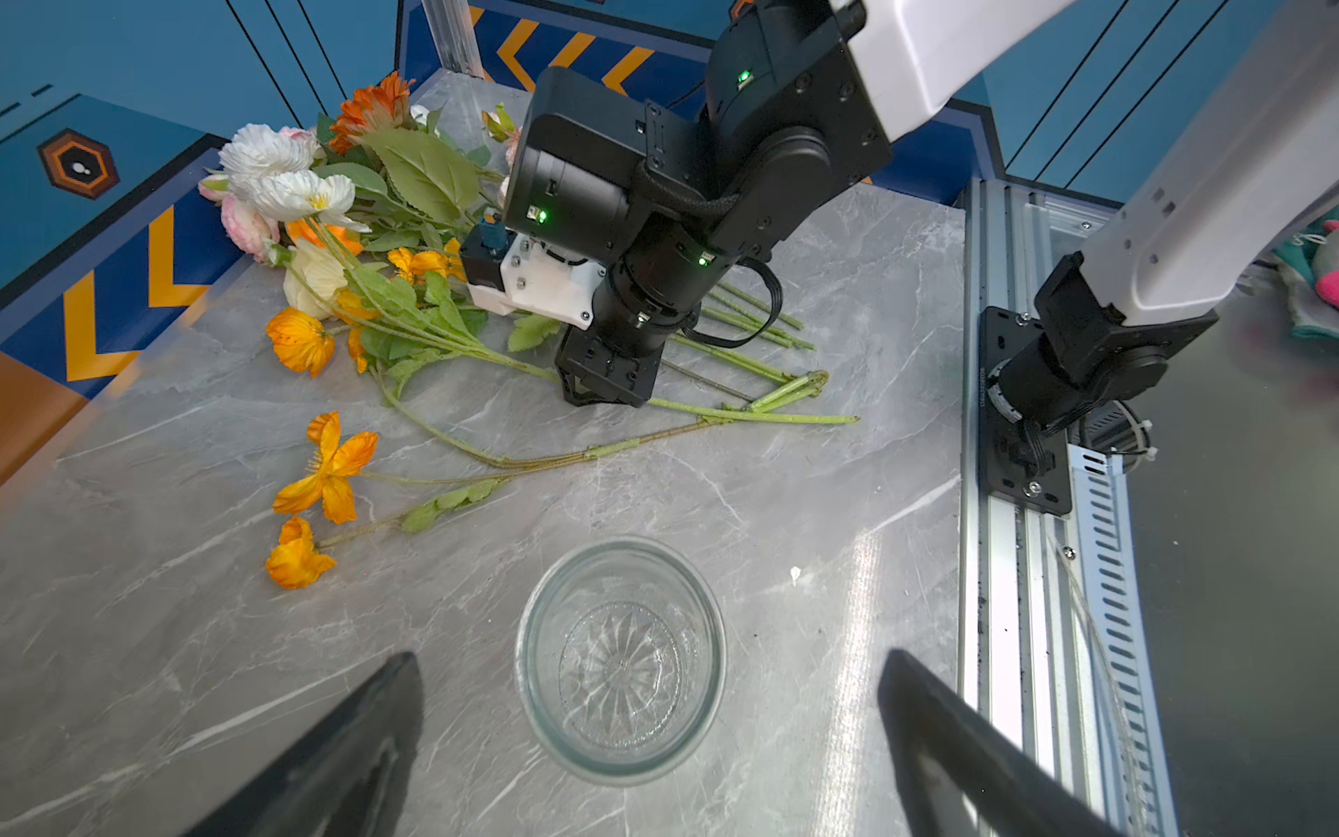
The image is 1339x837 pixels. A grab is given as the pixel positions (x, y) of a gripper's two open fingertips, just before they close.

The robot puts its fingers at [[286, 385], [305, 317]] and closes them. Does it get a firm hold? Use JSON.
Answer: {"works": false, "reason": "blocked"}

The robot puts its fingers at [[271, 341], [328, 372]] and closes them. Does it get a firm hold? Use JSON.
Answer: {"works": true}

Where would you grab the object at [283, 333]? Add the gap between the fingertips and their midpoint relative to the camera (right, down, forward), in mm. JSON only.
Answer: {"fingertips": [[260, 354], [340, 365]], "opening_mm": 69, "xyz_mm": [-299, -39, 399]}

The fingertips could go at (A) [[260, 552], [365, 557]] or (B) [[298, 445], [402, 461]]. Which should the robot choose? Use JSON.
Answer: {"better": "B", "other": "misses"}

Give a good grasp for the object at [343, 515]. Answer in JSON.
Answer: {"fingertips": [[305, 469], [381, 487]]}

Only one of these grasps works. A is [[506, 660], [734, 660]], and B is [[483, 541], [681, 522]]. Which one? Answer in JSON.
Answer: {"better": "A", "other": "slips"}

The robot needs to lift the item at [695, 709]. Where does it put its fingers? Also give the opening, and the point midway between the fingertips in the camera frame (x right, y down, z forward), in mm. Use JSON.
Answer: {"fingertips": [[498, 677], [740, 633]], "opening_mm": 89, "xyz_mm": [-11, 84, 173]}

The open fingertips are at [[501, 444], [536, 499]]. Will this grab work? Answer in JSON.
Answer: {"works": false, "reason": "slips"}

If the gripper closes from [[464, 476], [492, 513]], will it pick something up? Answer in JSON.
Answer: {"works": true}

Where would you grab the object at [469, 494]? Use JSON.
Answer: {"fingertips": [[440, 480], [472, 541]]}

